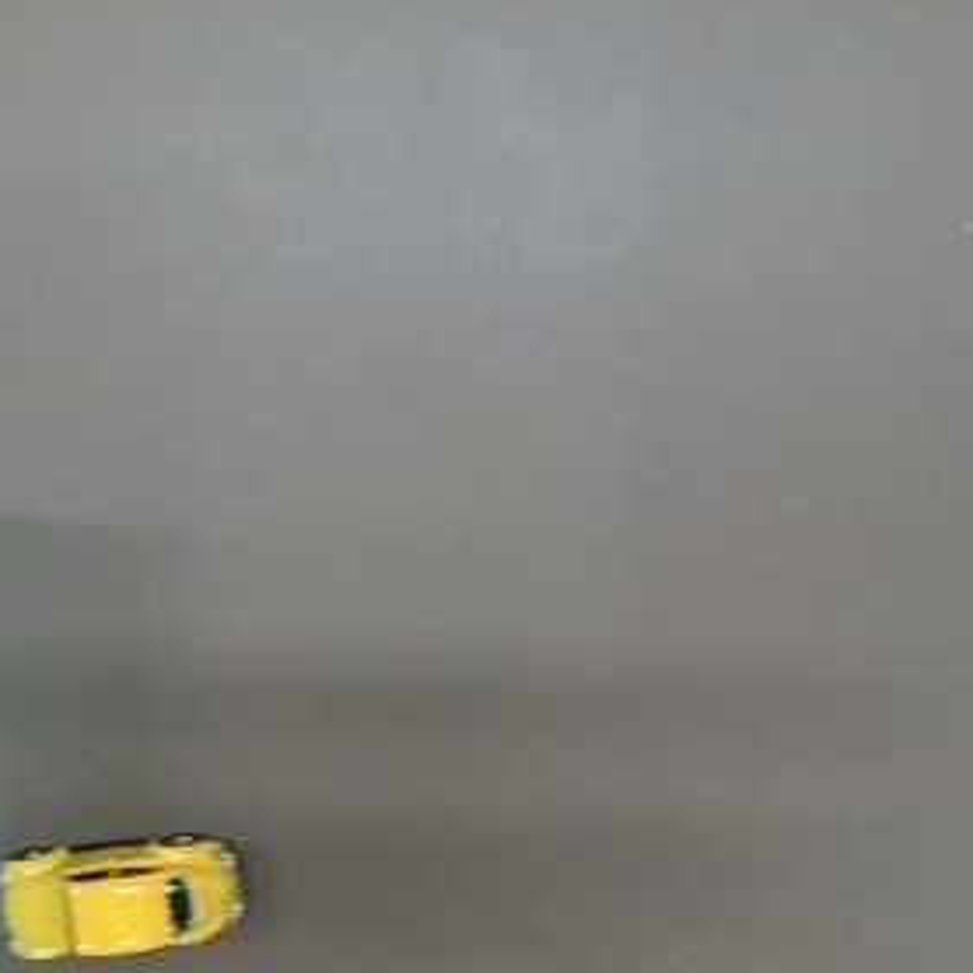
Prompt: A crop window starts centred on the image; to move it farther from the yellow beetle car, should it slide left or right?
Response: right

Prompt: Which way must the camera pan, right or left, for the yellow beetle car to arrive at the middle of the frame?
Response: left

